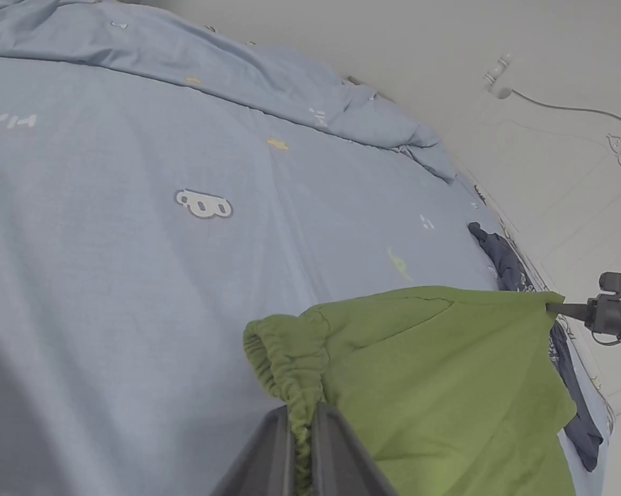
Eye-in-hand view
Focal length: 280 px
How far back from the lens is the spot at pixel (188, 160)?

26.6 cm

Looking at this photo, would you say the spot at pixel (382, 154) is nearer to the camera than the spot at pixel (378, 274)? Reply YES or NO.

NO

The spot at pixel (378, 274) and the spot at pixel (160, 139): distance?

28.2 cm

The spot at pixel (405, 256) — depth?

36.7 cm

